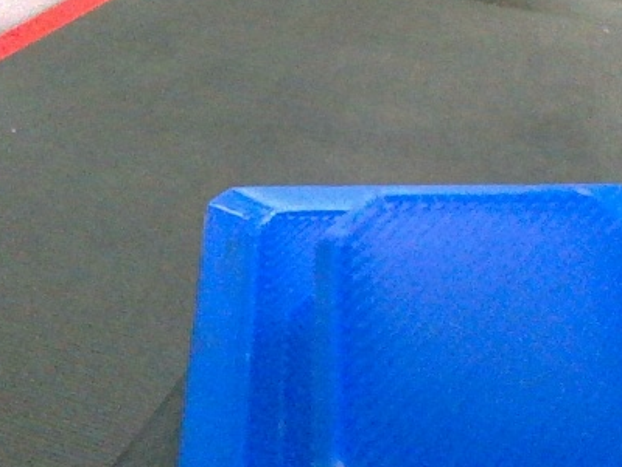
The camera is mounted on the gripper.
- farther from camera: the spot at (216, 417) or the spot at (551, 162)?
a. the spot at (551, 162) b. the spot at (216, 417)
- a. the spot at (551, 162)
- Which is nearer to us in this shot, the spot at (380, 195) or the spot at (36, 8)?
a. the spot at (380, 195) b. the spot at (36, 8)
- a. the spot at (380, 195)
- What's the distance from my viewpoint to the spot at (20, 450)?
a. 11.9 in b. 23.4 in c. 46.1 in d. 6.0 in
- a. 11.9 in
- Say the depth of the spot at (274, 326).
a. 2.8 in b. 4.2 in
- a. 2.8 in
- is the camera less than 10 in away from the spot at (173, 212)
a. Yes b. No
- b. No
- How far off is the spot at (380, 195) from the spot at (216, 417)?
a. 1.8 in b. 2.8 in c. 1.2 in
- c. 1.2 in
